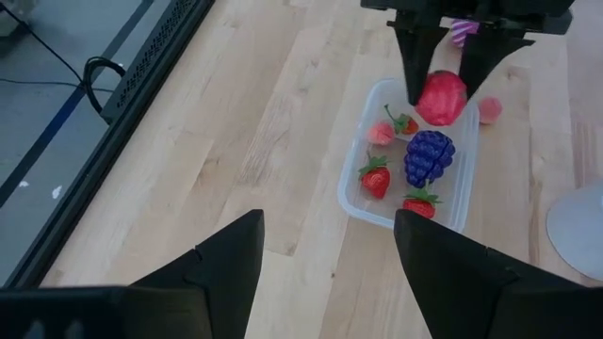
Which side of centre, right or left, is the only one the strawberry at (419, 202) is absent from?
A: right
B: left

B

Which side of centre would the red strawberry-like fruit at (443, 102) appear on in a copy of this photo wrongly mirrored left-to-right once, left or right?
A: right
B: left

B

